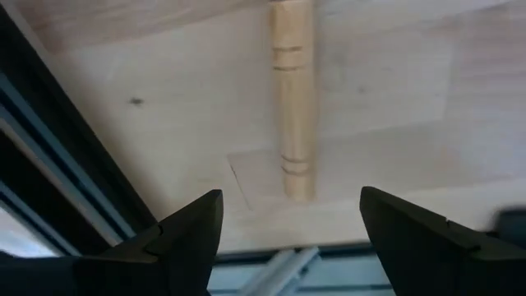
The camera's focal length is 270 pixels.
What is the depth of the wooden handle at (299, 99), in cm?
12.5
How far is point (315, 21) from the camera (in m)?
0.11
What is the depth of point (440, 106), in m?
0.13
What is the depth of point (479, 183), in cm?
15.2
